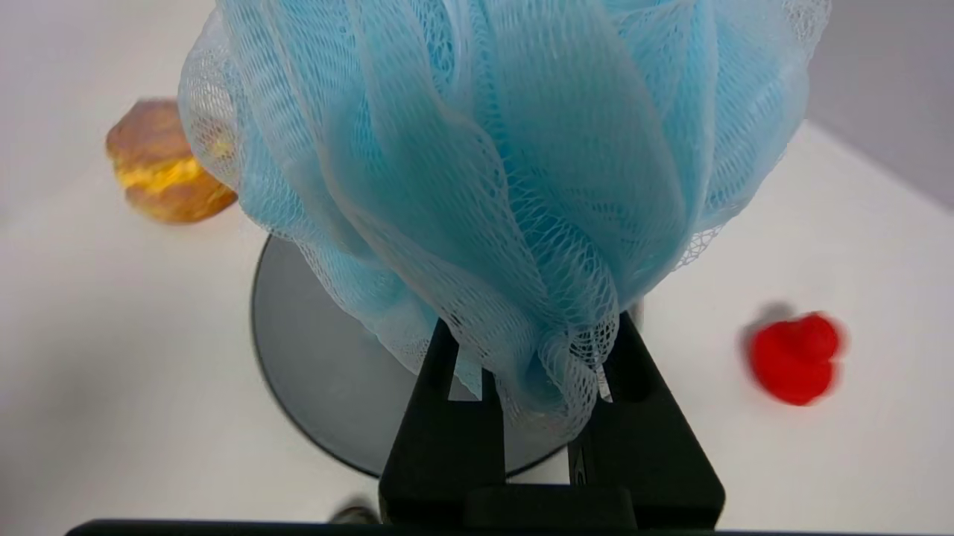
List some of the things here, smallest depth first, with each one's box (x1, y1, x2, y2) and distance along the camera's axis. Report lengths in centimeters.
1. gray round plate: [251, 237, 563, 476]; 27.2 cm
2. red rubber duck: [748, 313, 842, 406]; 27.6 cm

